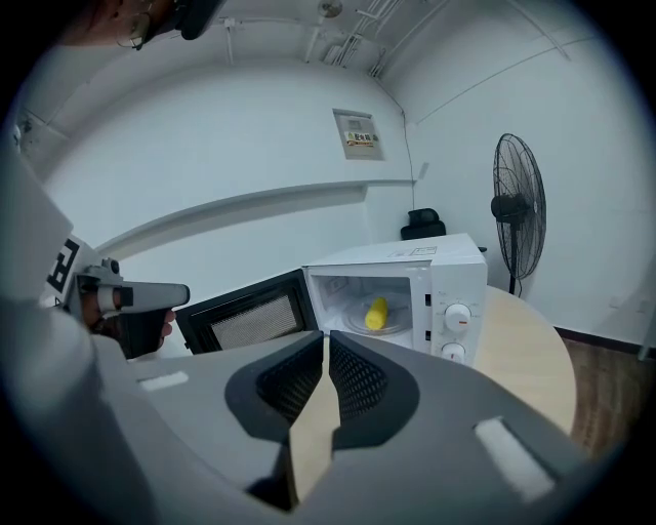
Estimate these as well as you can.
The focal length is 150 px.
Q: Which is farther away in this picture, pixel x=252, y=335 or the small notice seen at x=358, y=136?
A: The small notice seen at x=358, y=136.
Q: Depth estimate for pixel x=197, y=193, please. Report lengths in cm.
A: Roughly 82.0cm.
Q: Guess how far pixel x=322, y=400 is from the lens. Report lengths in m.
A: Roughly 0.263m.
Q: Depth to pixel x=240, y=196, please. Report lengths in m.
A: Roughly 0.950m.
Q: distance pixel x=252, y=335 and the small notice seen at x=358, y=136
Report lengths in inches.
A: Roughly 66.7in.
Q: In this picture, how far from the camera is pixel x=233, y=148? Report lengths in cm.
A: Roughly 87.3cm.
